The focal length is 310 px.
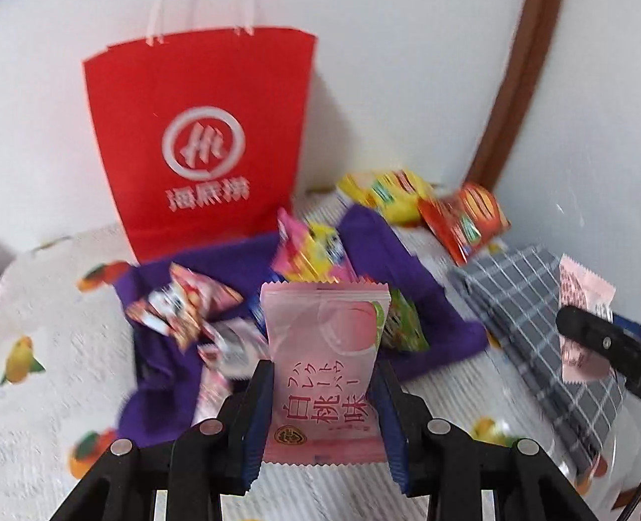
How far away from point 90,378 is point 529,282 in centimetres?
59.3

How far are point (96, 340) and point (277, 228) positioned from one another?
27.8 centimetres

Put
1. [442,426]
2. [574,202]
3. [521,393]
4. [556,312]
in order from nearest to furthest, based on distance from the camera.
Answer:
[442,426]
[521,393]
[556,312]
[574,202]

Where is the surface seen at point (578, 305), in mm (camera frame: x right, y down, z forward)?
(149, 21, 129)

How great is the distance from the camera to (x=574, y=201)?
0.446 meters

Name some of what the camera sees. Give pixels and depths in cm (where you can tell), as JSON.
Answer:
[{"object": "orange chip bag", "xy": [468, 219], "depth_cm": 44.4}, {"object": "pink peach snack packet", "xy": [324, 369], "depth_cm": 10.8}, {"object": "pale pink wrapper", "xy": [584, 365]}, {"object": "red paper bag", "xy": [204, 145], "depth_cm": 28.8}, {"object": "purple towel", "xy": [434, 314], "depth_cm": 32.9}, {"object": "yellow chip bag", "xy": [394, 195], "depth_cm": 46.2}]

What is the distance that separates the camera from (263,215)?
396 millimetres

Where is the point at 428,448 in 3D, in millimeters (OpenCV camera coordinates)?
(29, 49, 66)

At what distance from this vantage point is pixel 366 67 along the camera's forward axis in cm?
40.8

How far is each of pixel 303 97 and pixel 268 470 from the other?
0.360 m

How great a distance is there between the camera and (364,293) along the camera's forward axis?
10.5 centimetres

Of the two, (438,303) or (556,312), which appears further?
(556,312)

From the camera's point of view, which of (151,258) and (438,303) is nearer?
(438,303)

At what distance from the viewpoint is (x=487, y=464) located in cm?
5.8

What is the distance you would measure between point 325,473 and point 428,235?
38.9 cm

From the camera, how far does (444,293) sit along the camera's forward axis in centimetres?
33.5

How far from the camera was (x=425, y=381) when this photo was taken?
287mm

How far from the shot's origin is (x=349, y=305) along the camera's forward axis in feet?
0.344
